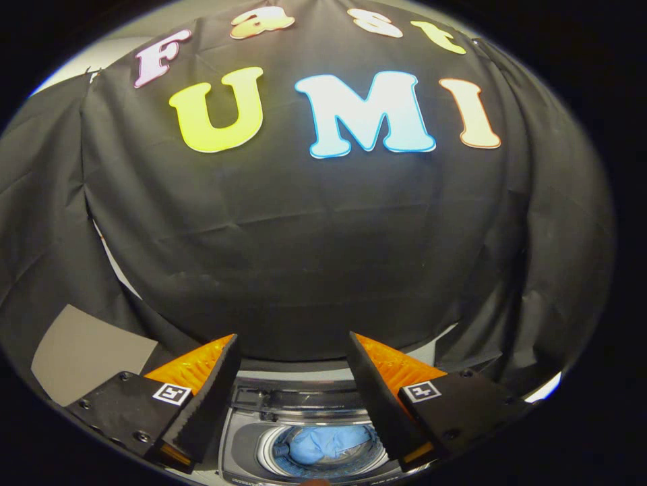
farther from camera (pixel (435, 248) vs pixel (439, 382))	pixel (435, 248)
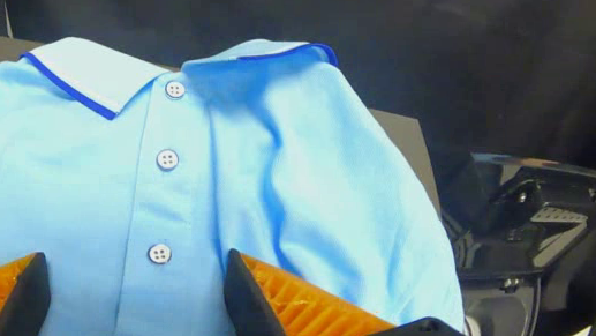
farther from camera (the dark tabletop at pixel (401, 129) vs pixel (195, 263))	dark tabletop at pixel (401, 129)
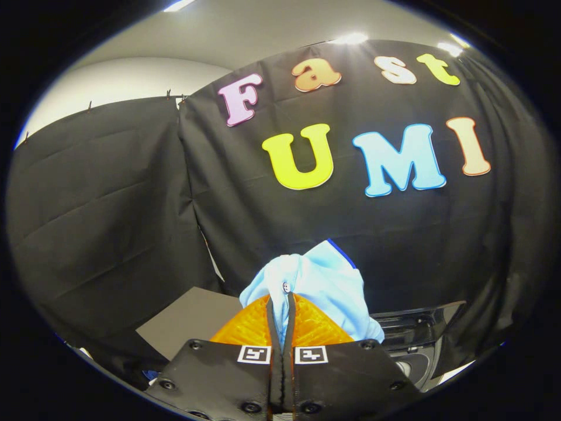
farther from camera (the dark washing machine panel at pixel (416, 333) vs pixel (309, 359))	dark washing machine panel at pixel (416, 333)
